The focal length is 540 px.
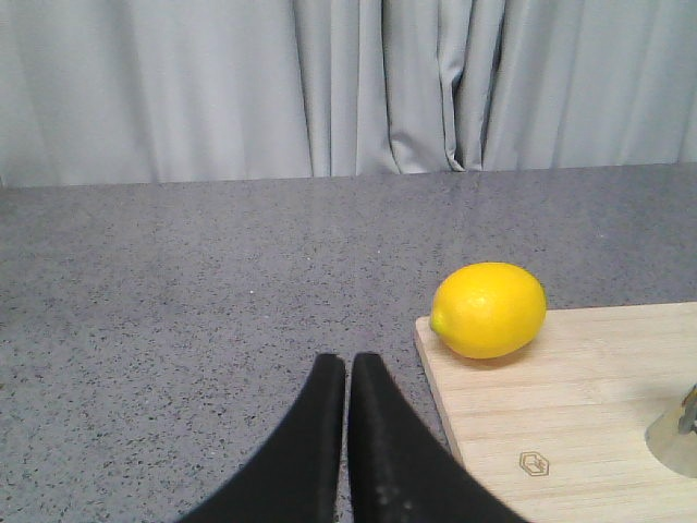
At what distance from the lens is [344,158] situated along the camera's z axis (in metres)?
0.706

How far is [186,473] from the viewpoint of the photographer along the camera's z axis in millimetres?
328

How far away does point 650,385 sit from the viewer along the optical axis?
14.68 inches

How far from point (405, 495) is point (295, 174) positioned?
2.164ft

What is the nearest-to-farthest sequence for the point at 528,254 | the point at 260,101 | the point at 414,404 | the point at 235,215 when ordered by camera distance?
1. the point at 414,404
2. the point at 528,254
3. the point at 235,215
4. the point at 260,101

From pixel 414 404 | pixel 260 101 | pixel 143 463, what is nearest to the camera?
pixel 143 463

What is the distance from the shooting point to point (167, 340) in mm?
430

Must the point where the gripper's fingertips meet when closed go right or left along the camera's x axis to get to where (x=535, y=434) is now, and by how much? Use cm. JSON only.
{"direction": "right", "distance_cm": 11.5}

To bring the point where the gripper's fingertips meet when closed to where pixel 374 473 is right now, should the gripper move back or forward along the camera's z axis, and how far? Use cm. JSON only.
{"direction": "back", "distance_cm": 4.3}

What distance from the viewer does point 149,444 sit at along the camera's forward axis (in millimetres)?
345

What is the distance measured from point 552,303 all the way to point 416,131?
308 millimetres

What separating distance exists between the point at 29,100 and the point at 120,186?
134mm

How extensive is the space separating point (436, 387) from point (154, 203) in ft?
1.384

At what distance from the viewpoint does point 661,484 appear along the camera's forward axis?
305 millimetres

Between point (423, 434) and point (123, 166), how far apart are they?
0.673 meters

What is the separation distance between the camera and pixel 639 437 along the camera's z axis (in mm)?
334

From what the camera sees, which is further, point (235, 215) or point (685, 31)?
point (685, 31)

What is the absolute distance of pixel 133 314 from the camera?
0.458 meters

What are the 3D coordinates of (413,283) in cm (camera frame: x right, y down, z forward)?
(6.0, 4.1, 50.4)

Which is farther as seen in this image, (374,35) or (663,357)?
(374,35)

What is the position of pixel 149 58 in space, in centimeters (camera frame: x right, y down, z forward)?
(-23.2, -21.1, 62.9)

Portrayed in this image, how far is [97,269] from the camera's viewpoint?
515 millimetres

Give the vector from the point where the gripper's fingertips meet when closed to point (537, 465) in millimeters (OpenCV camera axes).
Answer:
(110, 98, 198)

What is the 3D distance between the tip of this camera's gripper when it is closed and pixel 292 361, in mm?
304

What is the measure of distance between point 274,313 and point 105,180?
35.6cm

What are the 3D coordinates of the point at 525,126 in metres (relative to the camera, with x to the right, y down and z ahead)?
(0.240, -0.153, 0.734)

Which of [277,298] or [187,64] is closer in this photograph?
[277,298]
